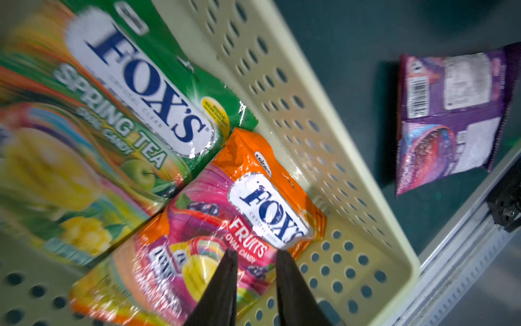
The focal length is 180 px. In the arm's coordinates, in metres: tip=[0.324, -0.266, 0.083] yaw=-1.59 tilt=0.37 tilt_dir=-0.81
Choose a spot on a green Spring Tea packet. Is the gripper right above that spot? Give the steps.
Green Spring Tea packet: at (135, 85)
Where the gripper would land: (241, 215)
Gap right in the image ≈ -0.063 m
Gap up in the image ≈ 0.087 m
Image right, in the arm's axes = (cos(yaw), sin(yaw)) = (cos(-1.59), sin(-1.59)) = (-0.019, -1.000)
Image up, in the arm's axes = (-sin(yaw), cos(yaw)) = (1.000, -0.019)
Move = gap right × image right + gap up × image up = -0.063 × (-0.019, -1.000) + 0.087 × (1.000, -0.019) = (0.088, 0.061) m
Target = tip + move = (0.324, -0.266) + (0.088, 0.061) = (0.412, -0.205) m
Length of the move = √(0.088² + 0.061²) = 0.107 m
Lined up (within 0.02 m)? 0.107 ≥ 0.02, so no
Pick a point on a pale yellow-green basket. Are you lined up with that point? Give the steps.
Pale yellow-green basket: at (310, 99)
Where the gripper would land: (241, 215)
Gap right in the image ≈ 0.023 m
Gap up in the image ≈ 0.075 m
Image right, in the arm's axes = (cos(yaw), sin(yaw)) = (cos(-1.59), sin(-1.59)) = (-0.019, -1.000)
Image up, in the arm's axes = (-sin(yaw), cos(yaw)) = (1.000, -0.019)
Move = gap right × image right + gap up × image up = 0.023 × (-0.019, -1.000) + 0.075 × (1.000, -0.019) = (0.075, -0.024) m
Target = tip + move = (0.324, -0.266) + (0.075, -0.024) = (0.399, -0.290) m
Length of the move = √(0.075² + (-0.024)²) = 0.079 m
Lined up (within 0.02 m)? 0.079 ≥ 0.02, so no
